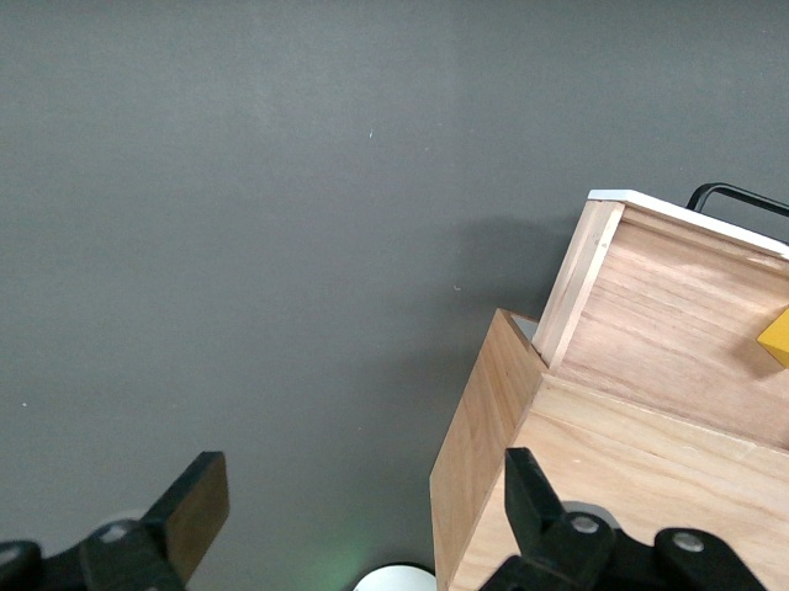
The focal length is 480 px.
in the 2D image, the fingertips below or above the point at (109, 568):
above
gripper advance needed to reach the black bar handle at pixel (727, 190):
0.257 m
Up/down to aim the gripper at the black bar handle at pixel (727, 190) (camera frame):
up
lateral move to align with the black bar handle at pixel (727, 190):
right: 0.294 m
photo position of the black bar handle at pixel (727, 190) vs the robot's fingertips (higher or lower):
higher
